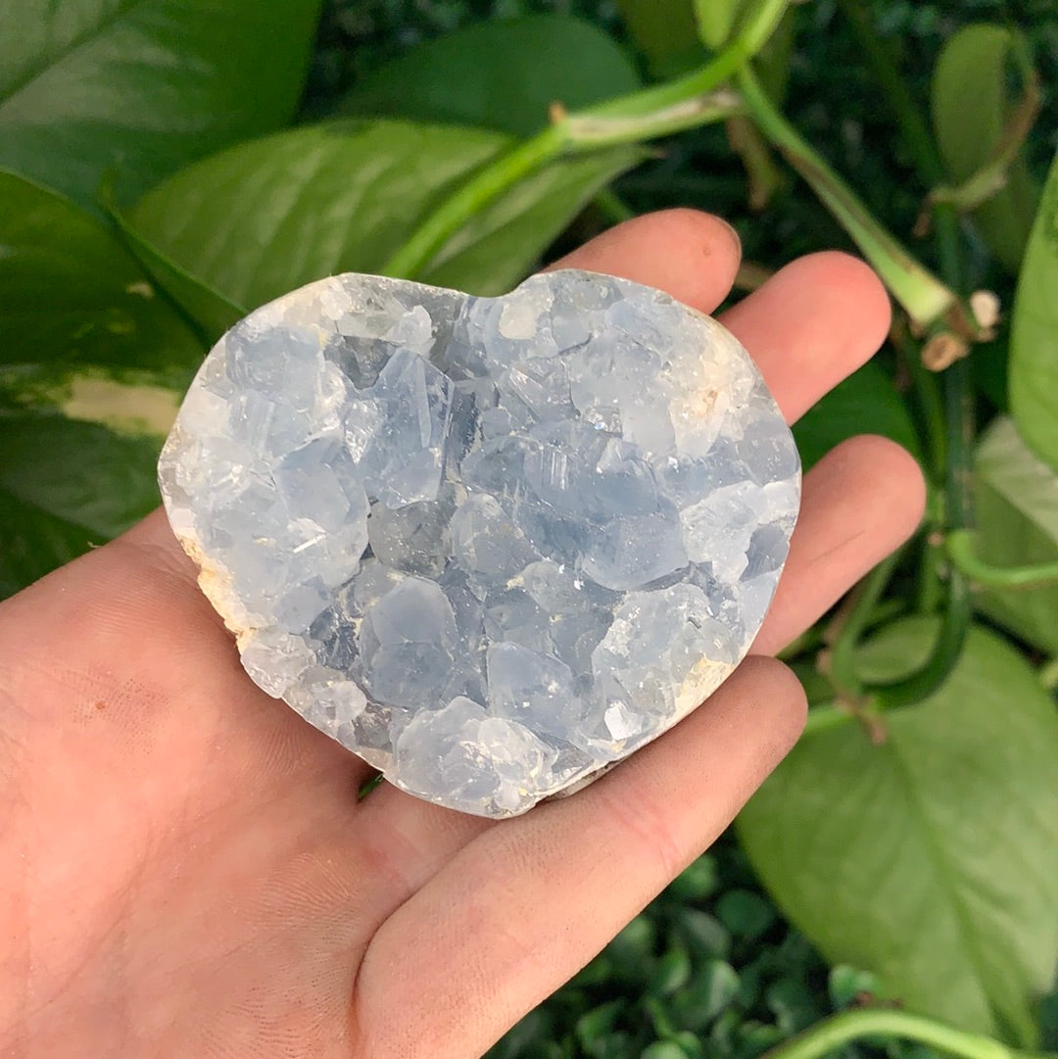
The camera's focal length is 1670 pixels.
Input: How far from the camera would you say the green leaf at (x=358, y=209) is? A rough figure will do. Tell me briefly.
Output: Around 10 inches.
Input: Depth order question: does the celestite crystal heart at (x=482, y=520) come after the plant stem at (x=852, y=213) going away from the camera? (yes/no)
Output: No.
Input: Could you check if point (x=663, y=630) is closer to the camera than 6 inches? (yes/no)
Output: No.
Input: Depth estimate for point (x=815, y=575), please. A rough figure will do. Answer in a sentence.
Output: Its depth is about 10 inches.
